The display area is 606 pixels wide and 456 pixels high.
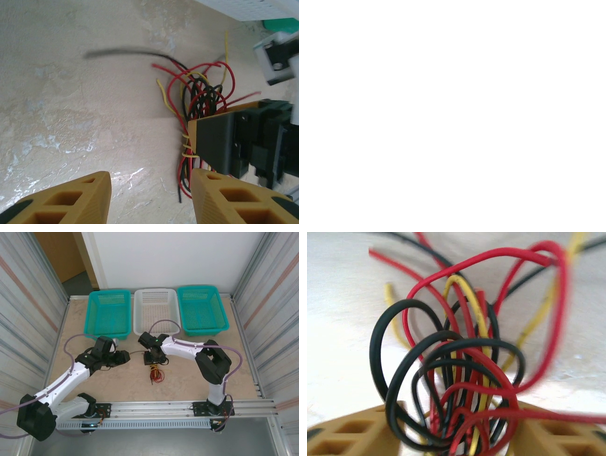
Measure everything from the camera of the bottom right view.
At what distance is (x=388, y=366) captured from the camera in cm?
12.3

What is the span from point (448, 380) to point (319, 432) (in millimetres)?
56

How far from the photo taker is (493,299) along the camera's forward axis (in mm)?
102

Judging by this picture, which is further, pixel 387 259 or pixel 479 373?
pixel 387 259

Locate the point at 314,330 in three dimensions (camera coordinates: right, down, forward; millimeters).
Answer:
(-94, -9, 122)

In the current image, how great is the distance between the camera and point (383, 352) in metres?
0.121

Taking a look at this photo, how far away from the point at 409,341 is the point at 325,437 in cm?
6.3

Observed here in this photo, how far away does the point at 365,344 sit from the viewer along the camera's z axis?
121 mm

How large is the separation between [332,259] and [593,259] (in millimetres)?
141

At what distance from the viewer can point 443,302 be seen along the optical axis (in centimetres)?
9.7

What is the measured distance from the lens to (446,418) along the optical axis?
0.090 metres

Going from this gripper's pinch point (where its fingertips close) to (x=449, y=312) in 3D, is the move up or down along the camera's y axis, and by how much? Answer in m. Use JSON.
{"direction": "up", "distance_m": 0.050}

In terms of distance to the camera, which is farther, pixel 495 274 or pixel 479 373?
pixel 495 274

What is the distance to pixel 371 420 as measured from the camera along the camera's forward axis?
7.2cm

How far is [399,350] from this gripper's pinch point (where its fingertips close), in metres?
0.053

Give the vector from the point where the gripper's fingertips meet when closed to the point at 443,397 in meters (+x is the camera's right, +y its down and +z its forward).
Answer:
(-0.006, -0.007, -0.004)

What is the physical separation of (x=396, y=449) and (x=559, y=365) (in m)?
0.099

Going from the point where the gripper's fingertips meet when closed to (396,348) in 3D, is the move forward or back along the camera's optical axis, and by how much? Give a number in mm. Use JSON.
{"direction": "forward", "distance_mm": 25}

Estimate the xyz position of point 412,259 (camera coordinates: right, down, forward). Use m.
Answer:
(-0.024, -0.046, 0.101)

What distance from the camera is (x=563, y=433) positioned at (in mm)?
70

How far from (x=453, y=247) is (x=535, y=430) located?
0.092m

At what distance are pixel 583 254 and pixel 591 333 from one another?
0.042 meters

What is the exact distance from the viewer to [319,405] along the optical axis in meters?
0.142

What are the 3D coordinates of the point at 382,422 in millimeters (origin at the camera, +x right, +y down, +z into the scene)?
(-28, 30, 70)
